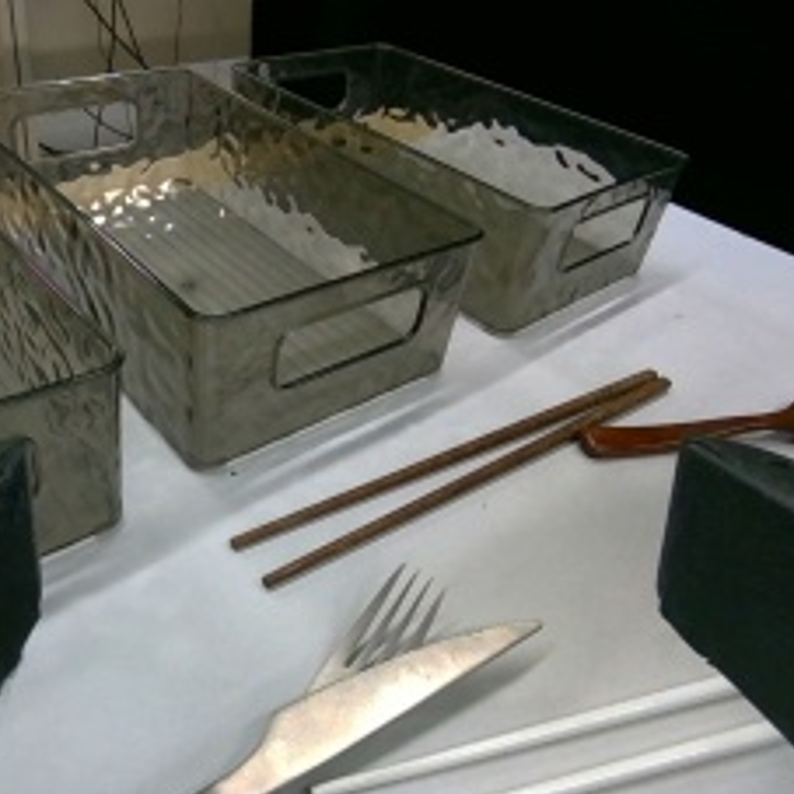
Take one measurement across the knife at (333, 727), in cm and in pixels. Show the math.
Real size: about 1.8 cm
Edges: (313, 694), (346, 748)
Apparent size = sqrt((346 - 313)^2 + (748 - 694)^2) = 63 px
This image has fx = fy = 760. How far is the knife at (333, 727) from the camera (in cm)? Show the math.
Depth = focal length * real size / apparent size = 760 * 1.8 / 63 = 21.7 cm
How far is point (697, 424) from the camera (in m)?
0.362
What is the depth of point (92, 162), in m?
0.484
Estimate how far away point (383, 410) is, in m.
0.358
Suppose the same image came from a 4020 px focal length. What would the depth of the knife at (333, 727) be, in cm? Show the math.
Depth = focal length * real size / apparent size = 4020 * 1.8 / 63 = 114.9 cm
